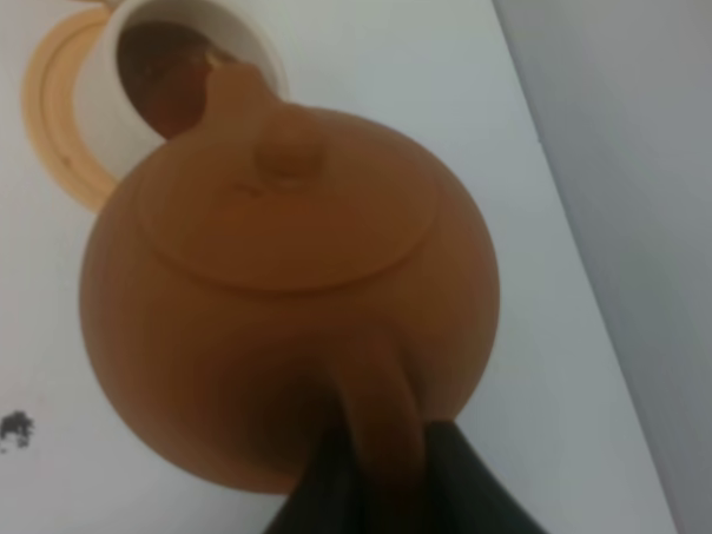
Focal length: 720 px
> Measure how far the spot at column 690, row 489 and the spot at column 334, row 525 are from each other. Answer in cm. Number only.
38.5
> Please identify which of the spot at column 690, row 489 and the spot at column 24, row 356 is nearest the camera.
spot at column 24, row 356
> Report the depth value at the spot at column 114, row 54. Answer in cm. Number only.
19.3
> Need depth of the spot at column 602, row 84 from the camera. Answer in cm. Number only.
35.9
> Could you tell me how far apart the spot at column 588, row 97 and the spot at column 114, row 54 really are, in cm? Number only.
25.2
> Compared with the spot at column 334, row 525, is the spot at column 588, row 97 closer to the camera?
No
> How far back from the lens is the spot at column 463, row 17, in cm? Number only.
34.9
